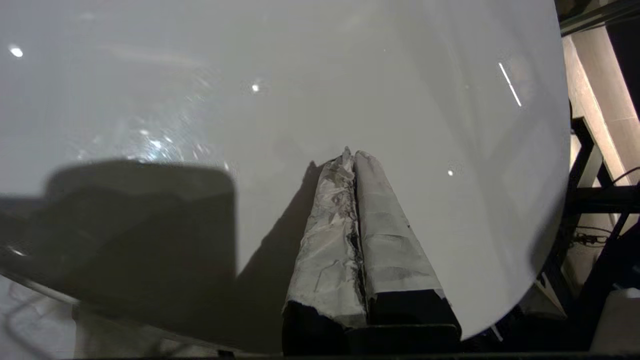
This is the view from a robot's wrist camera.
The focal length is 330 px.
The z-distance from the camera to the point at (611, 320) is 29.4 centimetres.
